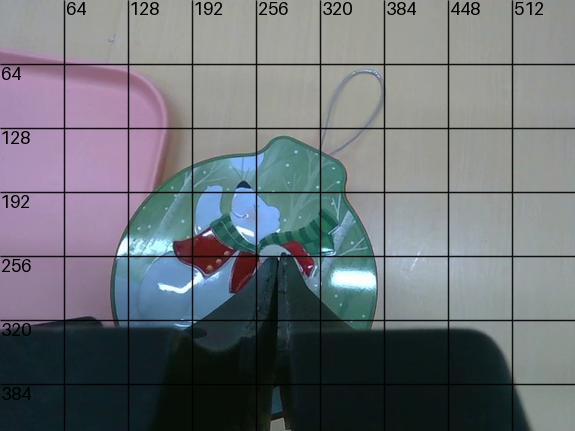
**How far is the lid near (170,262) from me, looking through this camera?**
151 millimeters

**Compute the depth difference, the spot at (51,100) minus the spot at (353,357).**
170 millimeters

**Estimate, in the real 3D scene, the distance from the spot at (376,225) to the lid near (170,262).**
107 millimeters

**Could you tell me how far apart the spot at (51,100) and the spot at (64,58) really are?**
24 millimeters

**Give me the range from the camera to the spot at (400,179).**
201 millimeters

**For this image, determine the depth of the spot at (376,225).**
197 millimeters

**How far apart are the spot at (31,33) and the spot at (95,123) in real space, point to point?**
72 millimeters

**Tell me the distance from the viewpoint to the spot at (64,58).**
203 millimeters

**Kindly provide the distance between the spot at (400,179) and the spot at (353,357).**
181 millimeters

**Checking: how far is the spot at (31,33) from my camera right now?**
213 millimeters

